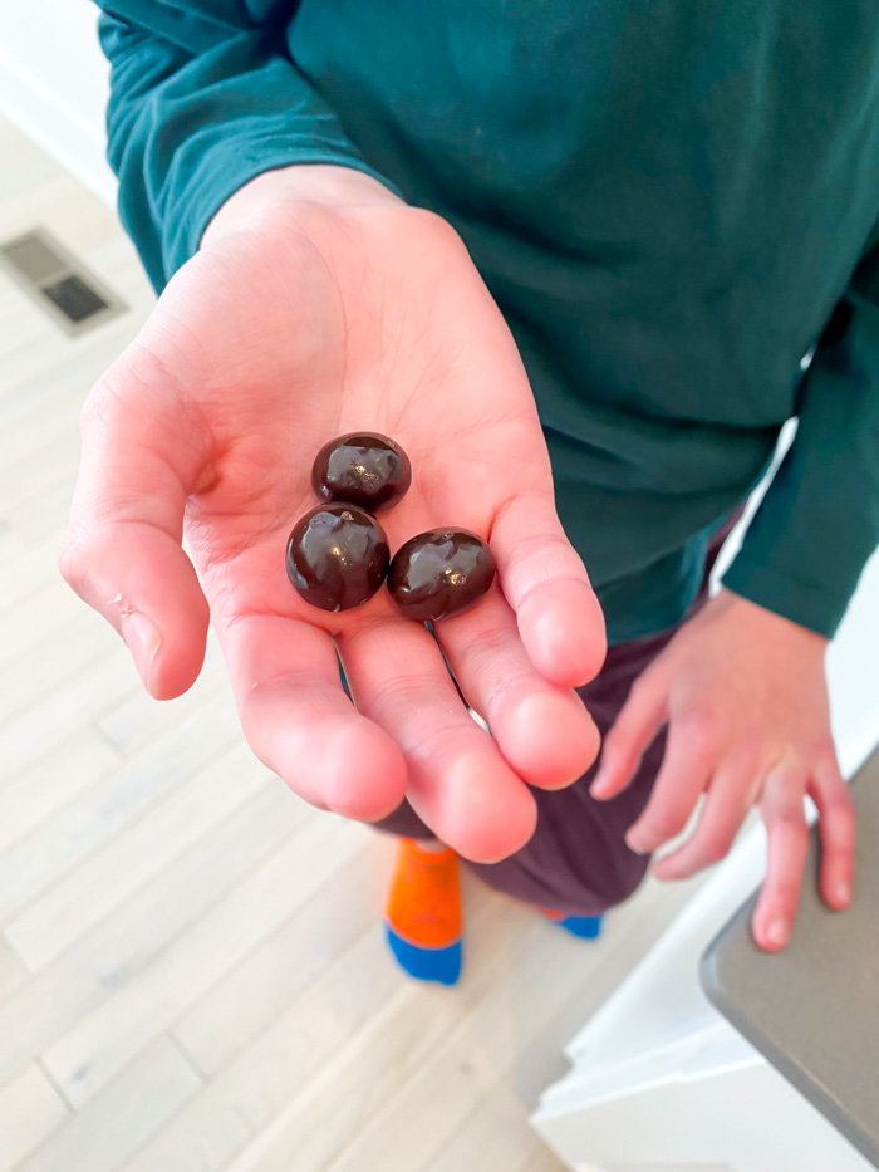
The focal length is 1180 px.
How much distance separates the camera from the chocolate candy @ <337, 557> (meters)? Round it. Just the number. 0.22
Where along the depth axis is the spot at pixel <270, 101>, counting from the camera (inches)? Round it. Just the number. 10
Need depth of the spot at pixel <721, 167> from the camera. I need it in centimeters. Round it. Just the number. 24
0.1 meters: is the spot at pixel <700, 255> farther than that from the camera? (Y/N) Y.
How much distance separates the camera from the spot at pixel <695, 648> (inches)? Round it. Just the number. 11
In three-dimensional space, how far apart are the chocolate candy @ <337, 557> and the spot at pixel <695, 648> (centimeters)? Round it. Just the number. 11
